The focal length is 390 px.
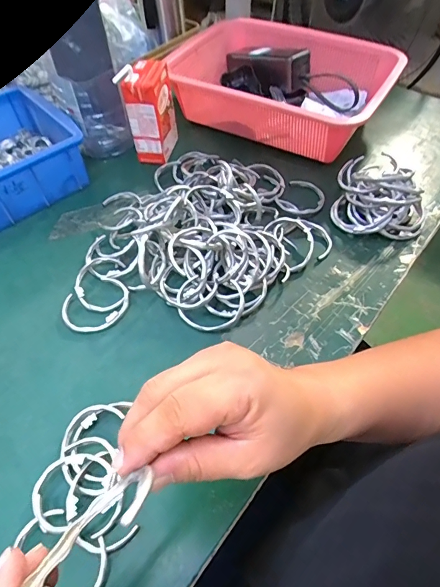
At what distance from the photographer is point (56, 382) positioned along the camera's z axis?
35.4 centimetres

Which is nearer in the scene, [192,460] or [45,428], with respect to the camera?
[192,460]

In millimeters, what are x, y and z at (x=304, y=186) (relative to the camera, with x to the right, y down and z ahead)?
(107, -135, 497)

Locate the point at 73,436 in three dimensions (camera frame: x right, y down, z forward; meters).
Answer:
(-0.119, 0.116, 0.318)

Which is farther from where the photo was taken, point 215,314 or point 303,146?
point 303,146

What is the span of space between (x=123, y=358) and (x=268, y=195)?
256 millimetres

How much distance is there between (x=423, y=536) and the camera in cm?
17.2

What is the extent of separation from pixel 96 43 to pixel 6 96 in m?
0.154

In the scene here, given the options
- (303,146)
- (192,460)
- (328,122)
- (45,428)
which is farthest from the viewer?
(303,146)

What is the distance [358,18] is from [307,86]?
20.9 cm

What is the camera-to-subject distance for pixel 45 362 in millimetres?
368

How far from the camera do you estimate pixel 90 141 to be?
1.767 ft

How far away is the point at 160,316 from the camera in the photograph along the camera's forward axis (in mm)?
393

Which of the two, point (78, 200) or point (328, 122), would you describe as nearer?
point (328, 122)

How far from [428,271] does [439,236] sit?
0.612 ft

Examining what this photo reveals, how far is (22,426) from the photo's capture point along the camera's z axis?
333mm

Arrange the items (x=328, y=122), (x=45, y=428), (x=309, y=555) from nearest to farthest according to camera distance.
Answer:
(x=309, y=555) → (x=45, y=428) → (x=328, y=122)

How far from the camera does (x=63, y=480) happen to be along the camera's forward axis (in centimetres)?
30.2

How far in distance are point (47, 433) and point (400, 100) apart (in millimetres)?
659

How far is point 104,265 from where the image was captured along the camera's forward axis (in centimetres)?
43.2

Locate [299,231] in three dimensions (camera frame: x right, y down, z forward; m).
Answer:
(0.090, -0.070, 0.440)

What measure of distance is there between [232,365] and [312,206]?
332 millimetres

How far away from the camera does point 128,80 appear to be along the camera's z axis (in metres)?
0.459
